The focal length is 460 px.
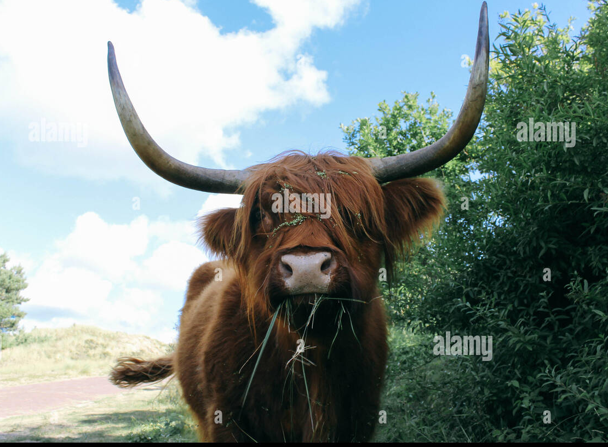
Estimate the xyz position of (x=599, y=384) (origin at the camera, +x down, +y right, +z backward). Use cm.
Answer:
(117, 215, -336)

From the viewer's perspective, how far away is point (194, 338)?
4394mm

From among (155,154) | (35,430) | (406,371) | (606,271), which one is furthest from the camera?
(406,371)

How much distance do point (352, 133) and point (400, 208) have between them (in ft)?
24.1

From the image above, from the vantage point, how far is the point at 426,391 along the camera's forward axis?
585cm

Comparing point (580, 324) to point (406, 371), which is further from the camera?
point (406, 371)

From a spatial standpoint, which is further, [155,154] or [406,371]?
[406,371]

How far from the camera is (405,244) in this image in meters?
3.66

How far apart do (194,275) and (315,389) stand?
323 centimetres

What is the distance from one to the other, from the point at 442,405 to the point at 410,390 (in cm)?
76

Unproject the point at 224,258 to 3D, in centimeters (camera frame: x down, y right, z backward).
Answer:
(28, -64, -371)

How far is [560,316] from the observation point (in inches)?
153

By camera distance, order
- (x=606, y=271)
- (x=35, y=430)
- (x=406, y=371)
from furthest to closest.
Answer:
(x=406, y=371) → (x=35, y=430) → (x=606, y=271)

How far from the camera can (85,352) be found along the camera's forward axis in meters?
15.5

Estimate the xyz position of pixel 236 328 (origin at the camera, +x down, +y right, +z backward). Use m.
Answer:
(0.79, -0.50, -3.44)

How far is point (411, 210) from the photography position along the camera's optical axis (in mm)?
3567

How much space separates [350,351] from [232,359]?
0.86m

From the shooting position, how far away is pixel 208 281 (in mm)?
5757

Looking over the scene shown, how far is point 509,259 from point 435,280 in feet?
3.75

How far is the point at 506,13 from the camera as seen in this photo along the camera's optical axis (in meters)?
8.63

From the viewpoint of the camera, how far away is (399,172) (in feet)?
11.4

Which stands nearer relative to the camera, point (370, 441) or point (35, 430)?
point (370, 441)
